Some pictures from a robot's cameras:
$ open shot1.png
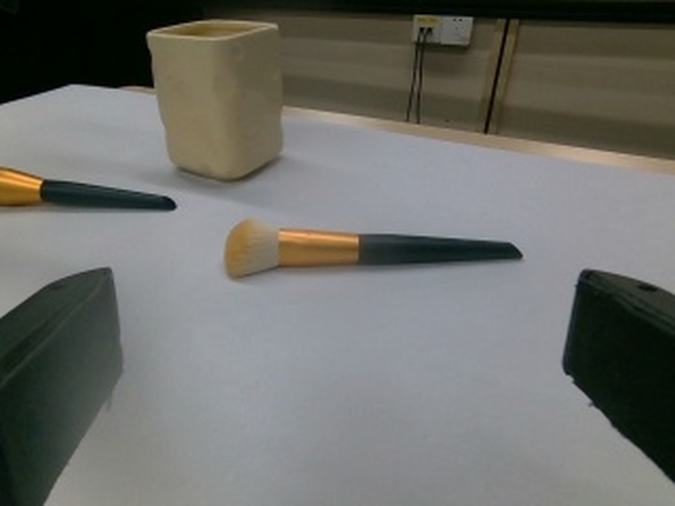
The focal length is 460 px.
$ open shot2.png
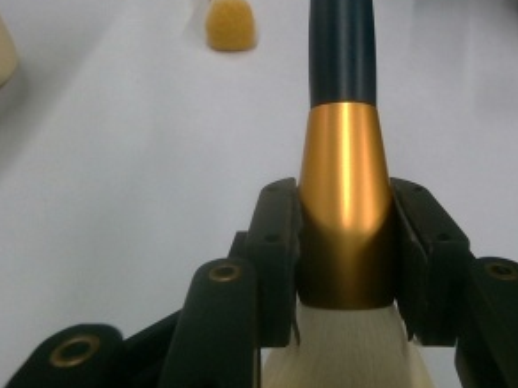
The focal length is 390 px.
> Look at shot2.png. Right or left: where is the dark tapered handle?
Right.
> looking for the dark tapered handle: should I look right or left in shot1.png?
Left.
